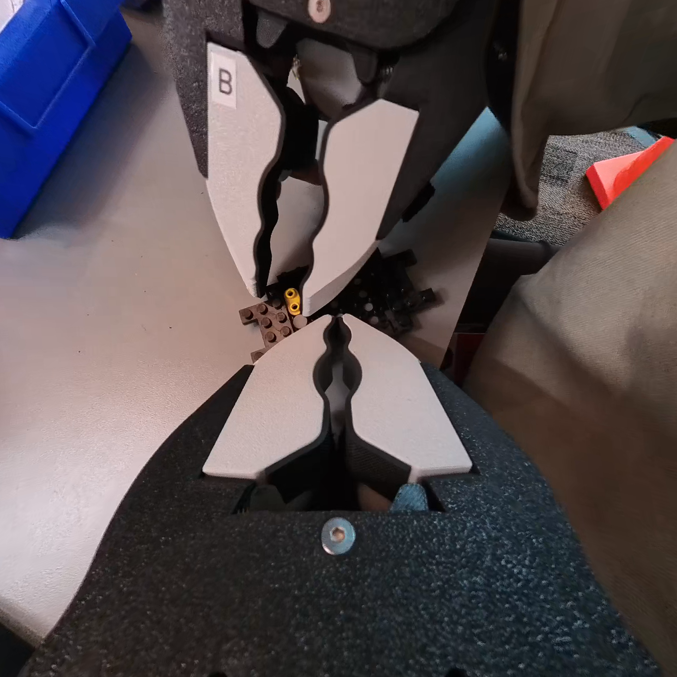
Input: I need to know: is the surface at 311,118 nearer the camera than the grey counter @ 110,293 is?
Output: Yes.
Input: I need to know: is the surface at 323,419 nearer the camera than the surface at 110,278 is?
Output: Yes.
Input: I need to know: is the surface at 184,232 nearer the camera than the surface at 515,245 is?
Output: Yes.
